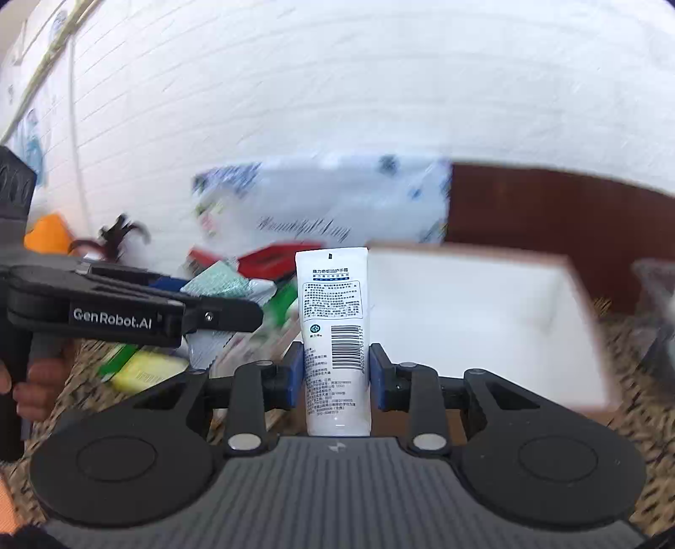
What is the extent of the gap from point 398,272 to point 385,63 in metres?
0.332

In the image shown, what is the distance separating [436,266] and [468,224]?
0.273ft

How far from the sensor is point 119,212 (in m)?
0.710

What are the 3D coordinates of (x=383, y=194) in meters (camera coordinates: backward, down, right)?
(-0.469, -0.123, 0.069)

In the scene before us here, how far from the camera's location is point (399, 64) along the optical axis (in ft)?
1.321

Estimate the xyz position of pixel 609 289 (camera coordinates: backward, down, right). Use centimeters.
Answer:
(-39.0, 2.5, 46.3)

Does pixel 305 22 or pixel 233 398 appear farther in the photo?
pixel 305 22

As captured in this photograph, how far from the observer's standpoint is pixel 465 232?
45.1 centimetres

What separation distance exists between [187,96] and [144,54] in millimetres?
207

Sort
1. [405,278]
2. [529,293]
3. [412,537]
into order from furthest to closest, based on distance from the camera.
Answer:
[405,278], [529,293], [412,537]

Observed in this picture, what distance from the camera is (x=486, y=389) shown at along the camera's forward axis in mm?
76

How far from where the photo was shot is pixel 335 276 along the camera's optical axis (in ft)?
0.415

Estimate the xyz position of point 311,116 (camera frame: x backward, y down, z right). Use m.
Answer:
(-0.478, -0.264, -0.045)

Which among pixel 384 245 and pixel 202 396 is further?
pixel 384 245

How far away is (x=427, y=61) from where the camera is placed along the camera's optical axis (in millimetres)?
388

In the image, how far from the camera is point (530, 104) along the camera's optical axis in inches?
14.40

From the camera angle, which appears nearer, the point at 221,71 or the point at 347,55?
the point at 347,55

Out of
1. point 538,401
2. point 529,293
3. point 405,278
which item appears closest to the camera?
point 538,401

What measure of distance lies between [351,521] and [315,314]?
93 millimetres

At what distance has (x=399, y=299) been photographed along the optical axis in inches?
19.49

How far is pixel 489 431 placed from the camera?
0.182 ft

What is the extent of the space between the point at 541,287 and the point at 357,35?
47.5 cm

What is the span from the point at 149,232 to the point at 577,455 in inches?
33.62
